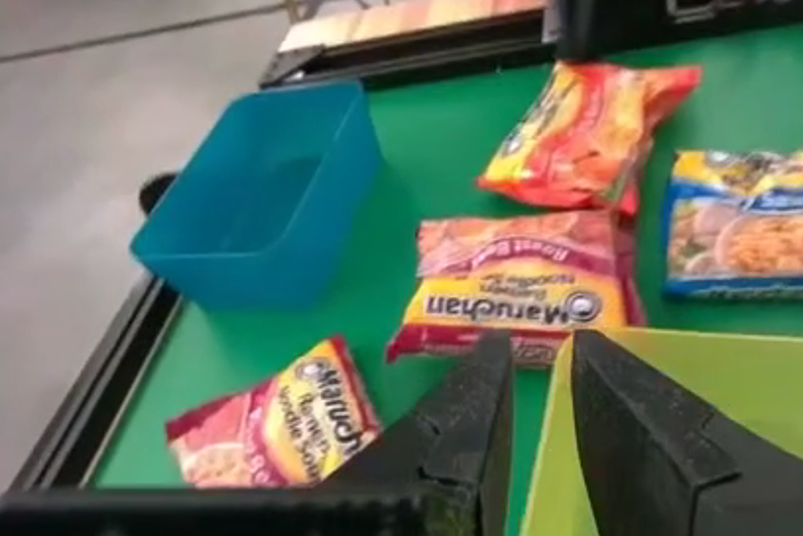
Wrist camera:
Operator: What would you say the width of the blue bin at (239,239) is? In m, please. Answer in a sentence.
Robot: Width-wise, the blue bin at (239,239) comes in at 0.204 m.
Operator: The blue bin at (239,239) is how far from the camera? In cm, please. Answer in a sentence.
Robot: The depth of the blue bin at (239,239) is 51.6 cm.
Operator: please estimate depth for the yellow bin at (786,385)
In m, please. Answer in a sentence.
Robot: The yellow bin at (786,385) sits 0.285 m from the camera.
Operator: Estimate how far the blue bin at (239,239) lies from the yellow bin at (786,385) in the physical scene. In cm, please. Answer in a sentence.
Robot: Measured in 3D, the distance from the yellow bin at (786,385) to the blue bin at (239,239) is 41.2 cm.
